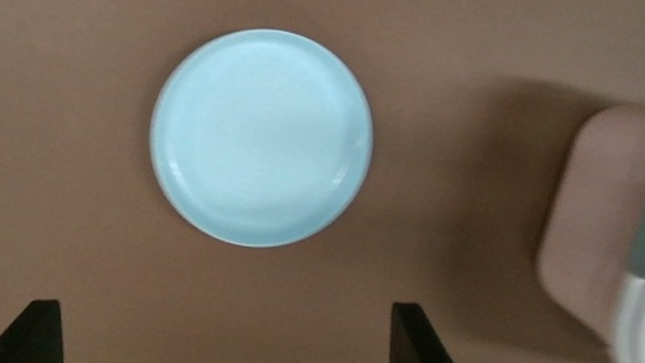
Prompt: Question for the scene: gripper goes 10cm ahead in its facing direction — is the pale blue plate near <261, 124> still beyond it?
Response: Yes.

Prompt: Where is the pale blue plate near <261, 124> left-right relative to the gripper fingers, and how far (cm)? Leave out the unit. Use signs: + is left.
Response: -1.0

Prompt: As the gripper's camera sees it, which way, up or down, to aim at the pale blue plate near <261, 124>?
Response: up

